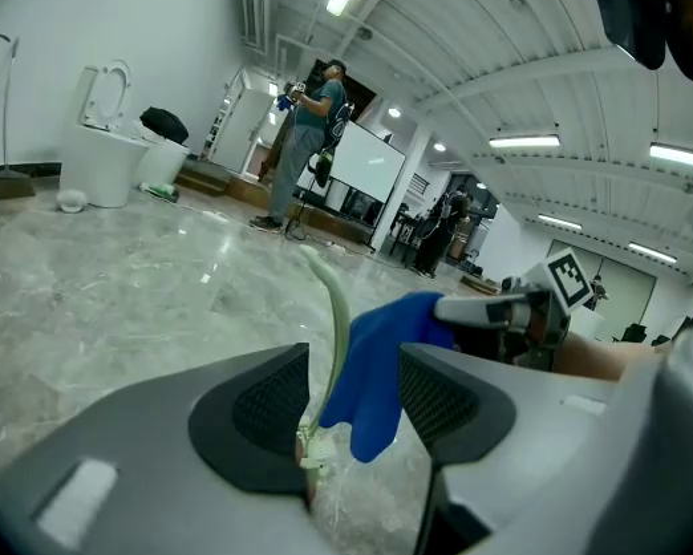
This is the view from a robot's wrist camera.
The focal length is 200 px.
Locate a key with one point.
I can't tell, because I don't see any key.

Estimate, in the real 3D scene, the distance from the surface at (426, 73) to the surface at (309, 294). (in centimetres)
Just about 326 cm.

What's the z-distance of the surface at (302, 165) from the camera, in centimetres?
It's roughly 160 cm from the lens.

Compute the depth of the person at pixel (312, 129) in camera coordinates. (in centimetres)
The camera is 144 cm from the person at pixel (312, 129).

